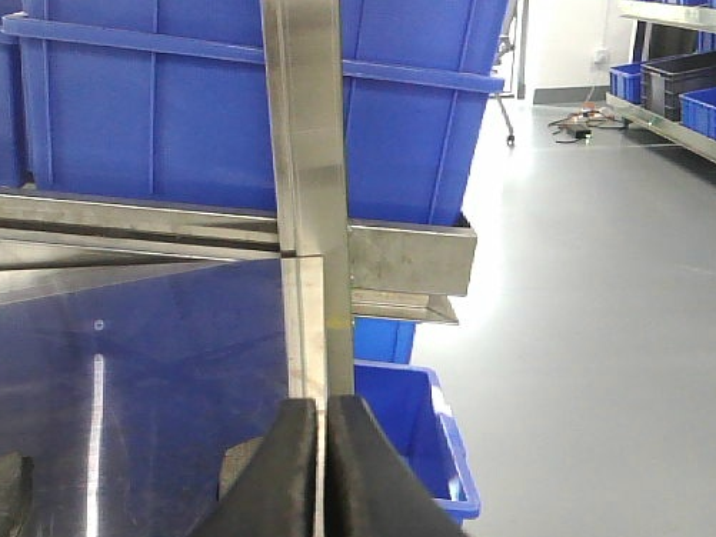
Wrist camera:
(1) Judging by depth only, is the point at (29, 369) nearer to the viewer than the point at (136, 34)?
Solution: Yes
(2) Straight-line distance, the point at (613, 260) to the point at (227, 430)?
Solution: About 245.8 cm
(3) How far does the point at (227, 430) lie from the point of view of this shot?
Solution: About 40.2 cm
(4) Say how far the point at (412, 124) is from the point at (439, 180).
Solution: About 6.3 cm
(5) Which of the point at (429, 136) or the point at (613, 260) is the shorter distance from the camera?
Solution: The point at (429, 136)
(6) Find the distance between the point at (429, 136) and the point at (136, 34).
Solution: About 28.9 cm
